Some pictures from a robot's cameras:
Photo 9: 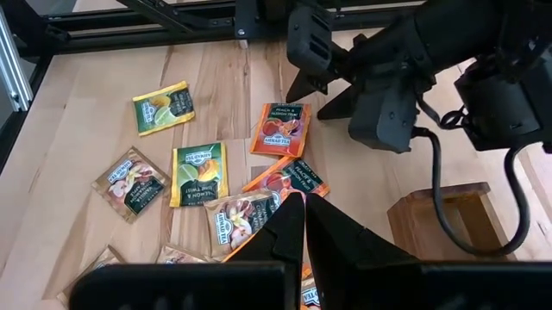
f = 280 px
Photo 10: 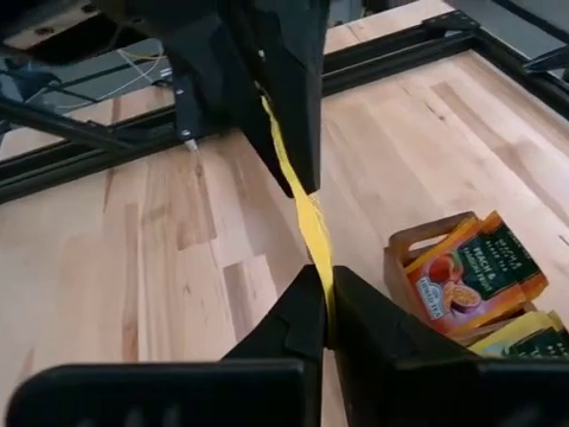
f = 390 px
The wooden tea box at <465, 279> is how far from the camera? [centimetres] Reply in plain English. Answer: The photo places the wooden tea box at <465, 279> at a depth of 26.6 centimetres.
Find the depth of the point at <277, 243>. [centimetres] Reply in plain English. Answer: In camera coordinates, the point at <277, 243> has a depth of 38.8 centimetres.
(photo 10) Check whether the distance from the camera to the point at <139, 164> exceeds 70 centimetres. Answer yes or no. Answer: No.
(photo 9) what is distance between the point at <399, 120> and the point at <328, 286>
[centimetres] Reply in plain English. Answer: The actual distance between the point at <399, 120> and the point at <328, 286> is close to 19.4 centimetres.
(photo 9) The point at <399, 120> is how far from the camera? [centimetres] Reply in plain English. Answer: The camera's distance to the point at <399, 120> comes out to 23.4 centimetres.
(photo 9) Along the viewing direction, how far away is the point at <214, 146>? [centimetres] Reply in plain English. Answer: The estimated depth of the point at <214, 146> from the camera is 34.1 centimetres.
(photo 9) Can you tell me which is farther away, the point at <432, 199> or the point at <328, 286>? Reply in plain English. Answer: Comparing how far the point at <432, 199> and the point at <328, 286> are from the camera, the farther is the point at <432, 199>.
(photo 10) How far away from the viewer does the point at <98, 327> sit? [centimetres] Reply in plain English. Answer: The camera sees the point at <98, 327> at a depth of 36.6 centimetres.
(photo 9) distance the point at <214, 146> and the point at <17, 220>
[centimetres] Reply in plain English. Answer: Going straight from the point at <214, 146> to the point at <17, 220> covers 23.7 centimetres.
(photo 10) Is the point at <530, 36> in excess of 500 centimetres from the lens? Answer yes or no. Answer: No.
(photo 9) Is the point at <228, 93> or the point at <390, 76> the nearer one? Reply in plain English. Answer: Of the point at <228, 93> and the point at <390, 76>, the shallower in depth is the point at <390, 76>.
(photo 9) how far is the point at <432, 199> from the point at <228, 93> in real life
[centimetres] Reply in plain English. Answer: In the real scene, the point at <228, 93> and the point at <432, 199> are separated by 27.9 centimetres, point to point.
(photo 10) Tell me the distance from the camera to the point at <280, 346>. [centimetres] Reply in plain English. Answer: The camera sees the point at <280, 346> at a depth of 6.1 centimetres.
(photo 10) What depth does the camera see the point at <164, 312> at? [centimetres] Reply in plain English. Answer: The point at <164, 312> appears at a camera distance of 36.3 centimetres.
